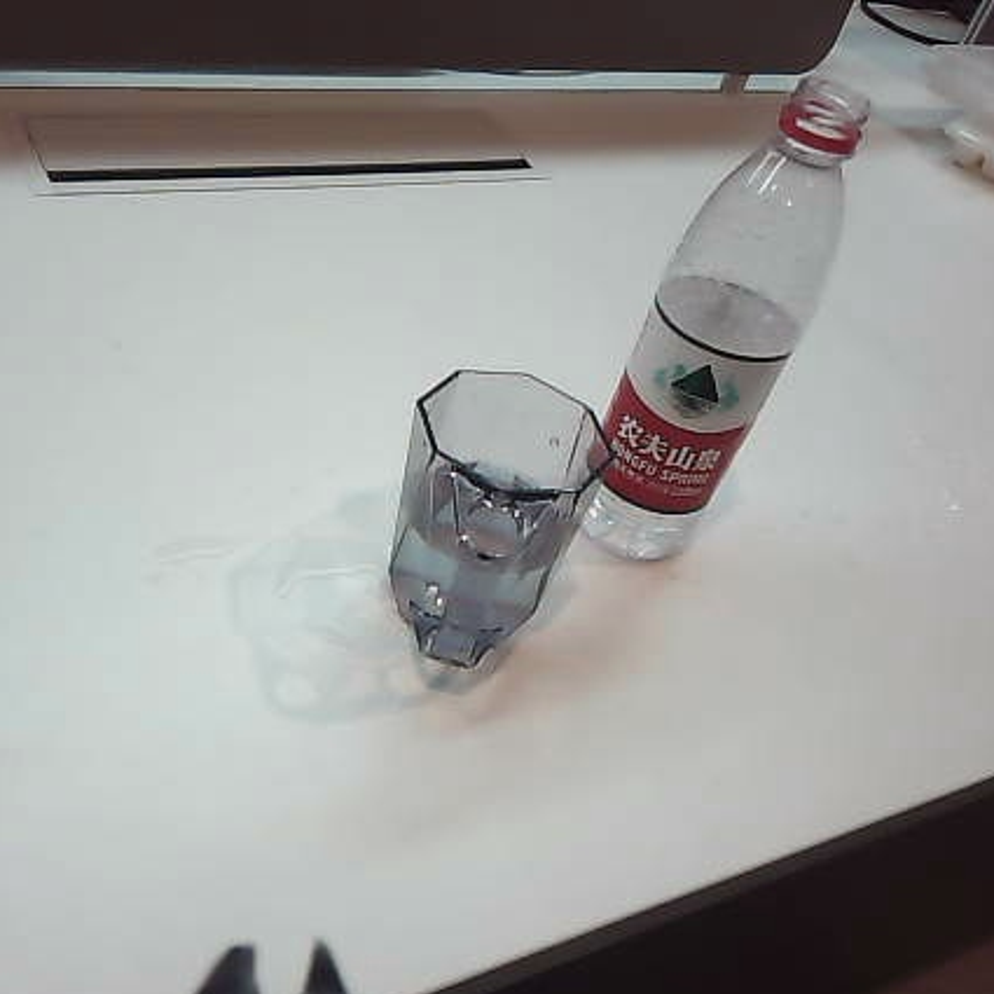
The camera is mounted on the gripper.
Input: I'm wondering whether the bottle is less wide than 30 millimetres. Yes or no?
Output: no
Input: Please estimate the real-world length of the bottle, taking its longest visible dimension.
Output: 225 millimetres
